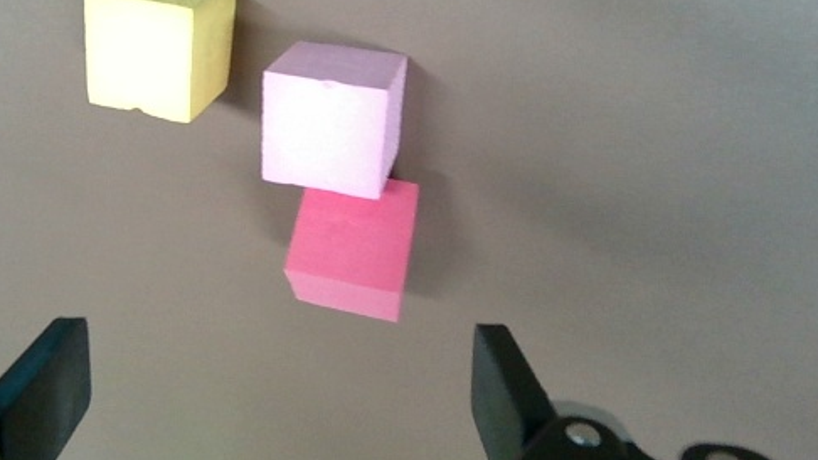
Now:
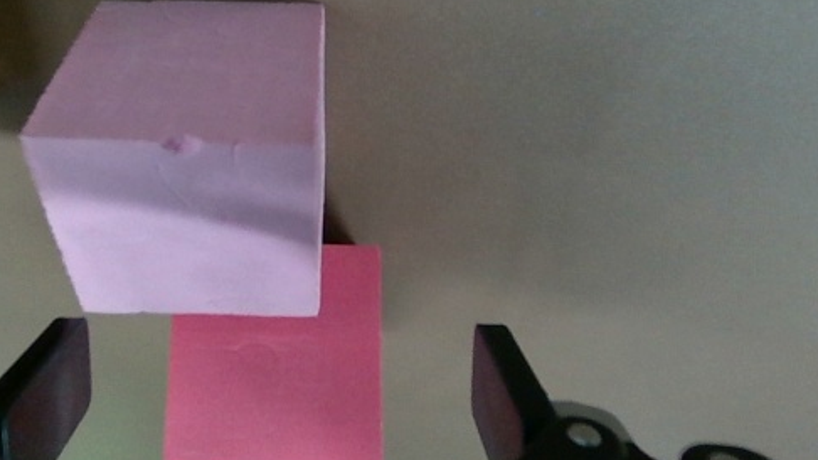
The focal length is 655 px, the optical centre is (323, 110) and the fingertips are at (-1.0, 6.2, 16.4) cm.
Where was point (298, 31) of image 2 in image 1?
[392, 60]
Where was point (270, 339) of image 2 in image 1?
[351, 218]
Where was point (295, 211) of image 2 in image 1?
[374, 126]
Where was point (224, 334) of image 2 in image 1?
[328, 213]
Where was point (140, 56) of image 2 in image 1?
[316, 58]
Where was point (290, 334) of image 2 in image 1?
[362, 217]
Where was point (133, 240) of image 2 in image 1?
[297, 136]
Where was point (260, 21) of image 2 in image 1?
[374, 55]
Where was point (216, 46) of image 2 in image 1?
[351, 59]
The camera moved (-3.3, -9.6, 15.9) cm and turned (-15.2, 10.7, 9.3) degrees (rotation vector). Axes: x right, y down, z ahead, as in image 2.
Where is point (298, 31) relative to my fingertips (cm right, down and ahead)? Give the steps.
In image 1: (392, 60)
Lens distortion: small
With the camera's turn undone = (392, 60) rotated by (15.2, -10.7, -9.3) degrees = (245, -123)
Disparity in y = -123 - 31 = -154 px
Pixels from centre = -123 - 110 = -233 px
Depth = (focal length · move down - pixels from centre · move ahead) / disparity = (655 · (-9.6) - (-233) · 15.9) / (-154) = (-6288 - (-3704.7)) / (-154) = -2583.3 / (-154) = 16.8 cm
Right of the camera = (x - centre x) · depth / focal length = (298 - 323) · 16.8 / 655 = -0.6 cm
Down from the camera = (y - centre y) · depth / focal length = (31 - 110) · 16.8 / 655 = -2.0 cm
From the fingertips = (right, down, depth) - fingertips = (-0.6, -2.0, 16.8) - (-1.0, 6.2, 16.4) = (0.4, -8.2, 0.4) cm
Between the fingers? no
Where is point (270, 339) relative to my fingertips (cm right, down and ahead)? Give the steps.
In image 1: (351, 218)
Lens distortion: small
With the camera's turn undone = (351, 218) rotated by (15.2, -10.7, -9.3) degrees = (231, 48)
Disparity in y = 48 - 339 = -291 px
Pixels from centre = 48 - 110 = -62 px
Depth = (focal length · move down - pixels from centre · move ahead) / disparity = (655 · (-9.6) - (-62) · 15.9) / (-291) = (-6288 - (-985.8)) / (-291) = -5302.2 / (-291) = 18.2 cm
Right of the camera = (x - centre x) · depth / focal length = (270 - 323) · 18.2 / 655 = -1.5 cm
Down from the camera = (y - centre y) · depth / focal length = (339 - 110) · 18.2 / 655 = 6.4 cm
From the fingertips = (right, down, depth) - fingertips = (-1.5, 6.4, 18.2) - (-1.0, 6.2, 16.4) = (-0.5, 0.2, 1.8) cm
Between the fingers? no
